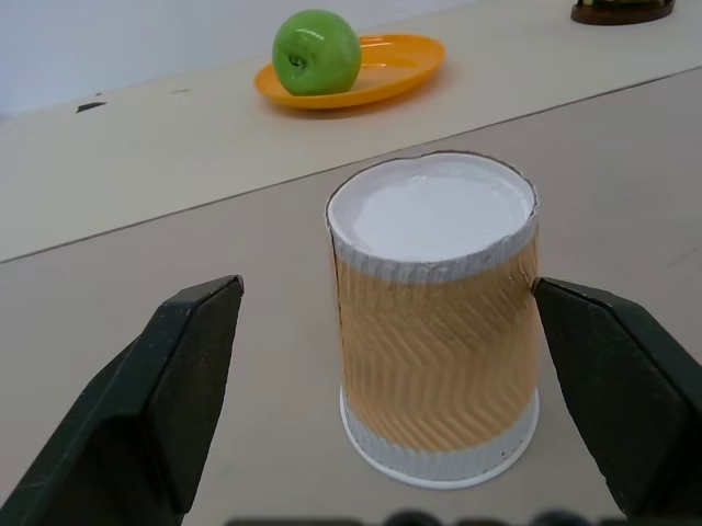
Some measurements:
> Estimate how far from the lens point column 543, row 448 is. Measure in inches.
5.1 in
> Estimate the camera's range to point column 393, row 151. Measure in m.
0.309 m
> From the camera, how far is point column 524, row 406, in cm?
12.9 cm
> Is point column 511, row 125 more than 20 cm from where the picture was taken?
yes
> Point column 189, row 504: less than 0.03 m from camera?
no
